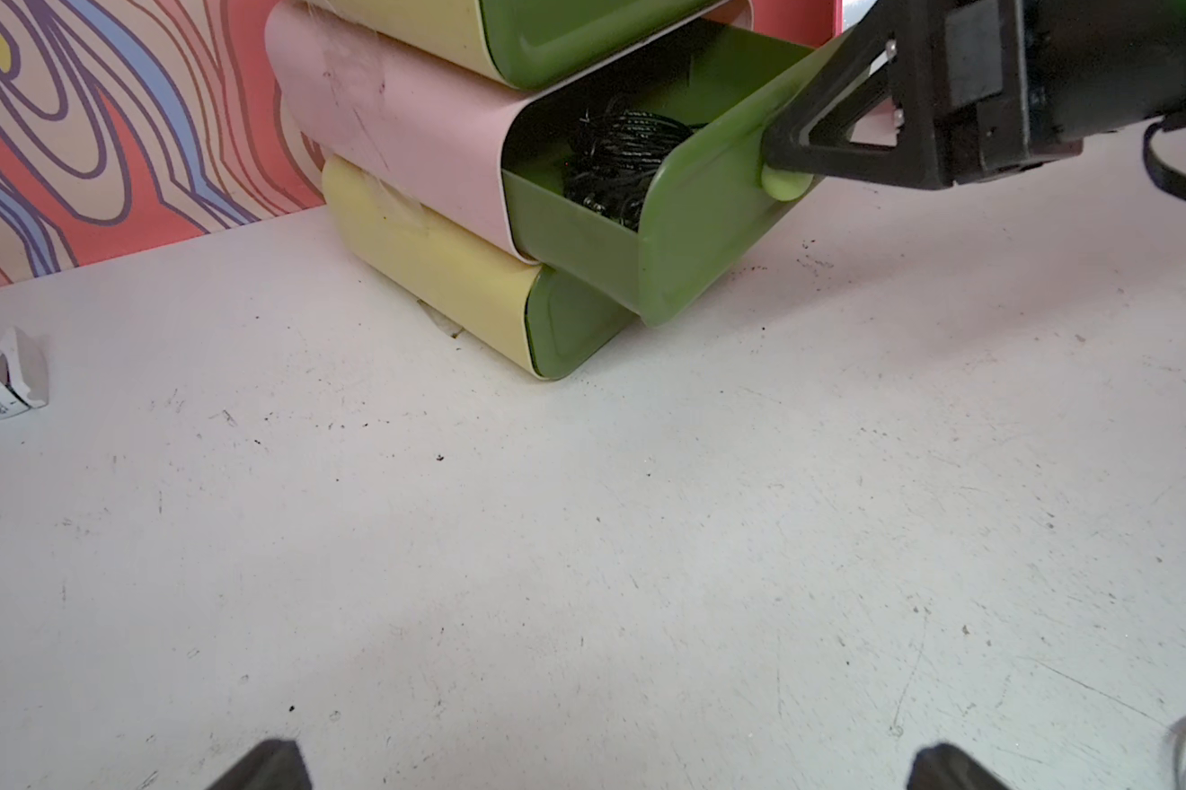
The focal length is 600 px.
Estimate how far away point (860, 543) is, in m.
0.285
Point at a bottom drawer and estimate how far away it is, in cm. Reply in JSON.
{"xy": [513, 302], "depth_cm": 30.9}
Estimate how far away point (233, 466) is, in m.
0.326
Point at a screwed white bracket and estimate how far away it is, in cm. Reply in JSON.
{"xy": [4, 391], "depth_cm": 34.1}
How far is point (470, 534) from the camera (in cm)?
29.5
